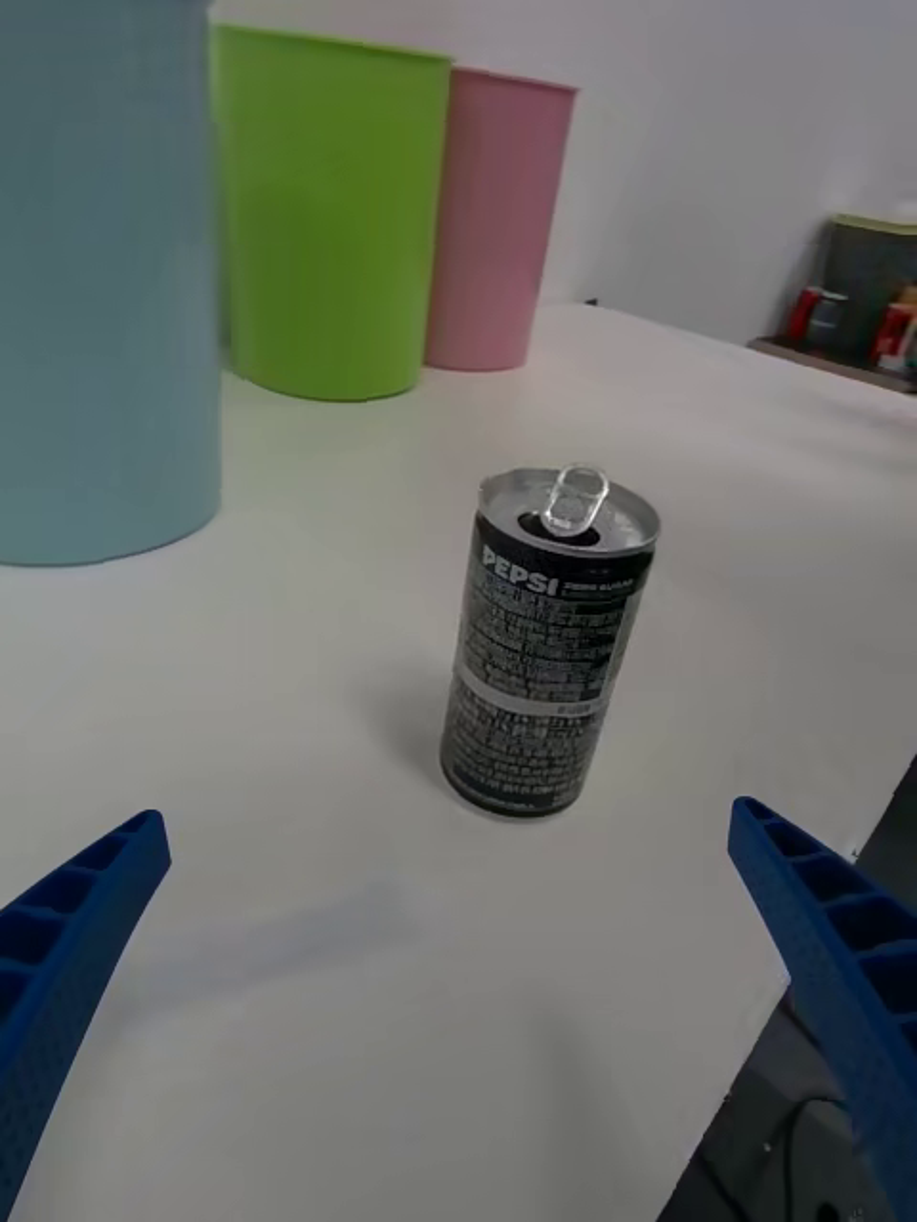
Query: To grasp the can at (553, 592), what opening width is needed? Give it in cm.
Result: 4.8 cm
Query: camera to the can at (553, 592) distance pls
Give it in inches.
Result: 7.8 in
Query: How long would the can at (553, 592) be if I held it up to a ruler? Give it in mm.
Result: 113 mm
